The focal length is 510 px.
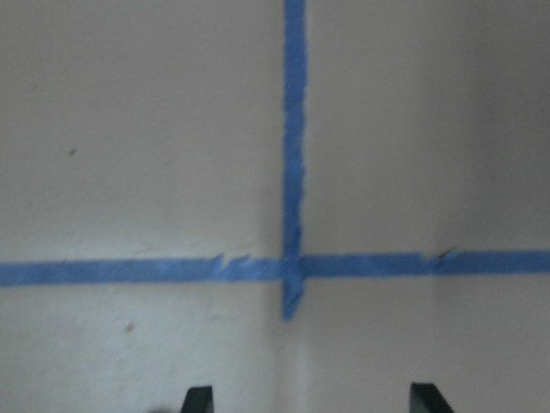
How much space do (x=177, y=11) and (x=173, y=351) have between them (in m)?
0.144

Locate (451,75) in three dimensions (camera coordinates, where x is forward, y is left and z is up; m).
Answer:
(0.214, -0.074, 0.055)

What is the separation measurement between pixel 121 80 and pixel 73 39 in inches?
1.03

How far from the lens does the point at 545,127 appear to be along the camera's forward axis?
21.5 centimetres

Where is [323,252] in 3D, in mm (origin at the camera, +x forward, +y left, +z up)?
(215, -21, -20)

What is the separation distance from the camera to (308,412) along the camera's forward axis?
216 mm

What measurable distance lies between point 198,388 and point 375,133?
130mm

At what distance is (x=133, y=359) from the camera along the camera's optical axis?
0.708 ft

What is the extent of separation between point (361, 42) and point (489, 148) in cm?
7.0

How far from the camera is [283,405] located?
21.6 centimetres

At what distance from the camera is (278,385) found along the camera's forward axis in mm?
216

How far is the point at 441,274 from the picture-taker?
21.6cm

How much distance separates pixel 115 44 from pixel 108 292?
0.105m

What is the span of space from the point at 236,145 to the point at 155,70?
1.80 inches

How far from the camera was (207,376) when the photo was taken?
0.708ft

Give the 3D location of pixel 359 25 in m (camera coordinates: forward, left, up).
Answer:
(0.214, -0.035, 0.075)

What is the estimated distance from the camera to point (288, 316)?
0.216 m

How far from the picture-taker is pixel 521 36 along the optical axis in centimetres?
21.4
